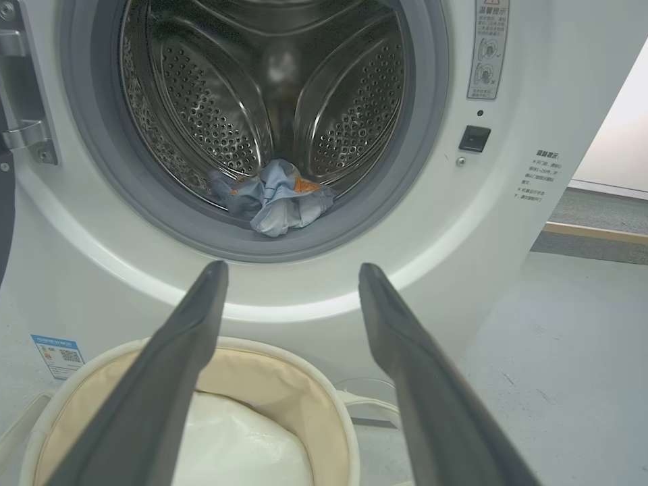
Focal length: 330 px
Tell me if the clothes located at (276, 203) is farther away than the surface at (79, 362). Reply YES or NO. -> NO
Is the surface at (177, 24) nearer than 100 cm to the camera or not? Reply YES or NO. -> YES
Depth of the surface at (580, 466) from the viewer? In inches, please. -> 22.7 in, roughly.
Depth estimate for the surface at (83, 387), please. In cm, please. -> The surface at (83, 387) sits about 35.4 cm away.
